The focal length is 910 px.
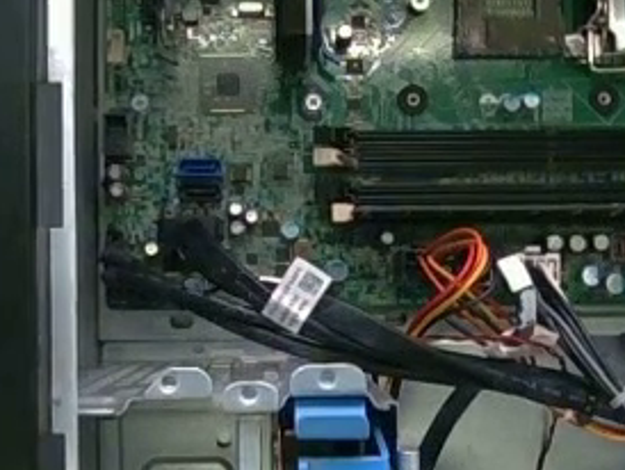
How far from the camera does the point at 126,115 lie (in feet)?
1.12

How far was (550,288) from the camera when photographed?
31.4 centimetres

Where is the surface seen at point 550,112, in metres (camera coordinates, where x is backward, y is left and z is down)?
(-0.357, -0.092, -0.047)

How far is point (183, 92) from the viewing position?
351mm

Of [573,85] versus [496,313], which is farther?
[573,85]

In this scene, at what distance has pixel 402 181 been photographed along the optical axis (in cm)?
34.2

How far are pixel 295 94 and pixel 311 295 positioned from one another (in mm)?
107

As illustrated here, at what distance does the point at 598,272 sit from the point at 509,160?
0.179 feet

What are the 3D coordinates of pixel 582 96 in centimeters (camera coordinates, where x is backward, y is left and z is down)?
(-35.8, -10.5, -5.4)

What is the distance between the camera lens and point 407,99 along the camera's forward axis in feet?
1.16

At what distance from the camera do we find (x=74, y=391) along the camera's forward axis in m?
0.19

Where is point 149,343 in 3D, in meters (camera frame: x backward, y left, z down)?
(-0.354, 0.064, 0.043)

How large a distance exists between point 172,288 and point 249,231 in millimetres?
61

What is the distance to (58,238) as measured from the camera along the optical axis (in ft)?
0.64

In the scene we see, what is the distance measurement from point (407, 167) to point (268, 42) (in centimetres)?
7.3

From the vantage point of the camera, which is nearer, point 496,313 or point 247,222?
point 496,313

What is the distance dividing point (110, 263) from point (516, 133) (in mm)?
160

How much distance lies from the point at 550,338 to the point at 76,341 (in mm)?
167

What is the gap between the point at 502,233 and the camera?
1.140ft

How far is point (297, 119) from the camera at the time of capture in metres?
0.35
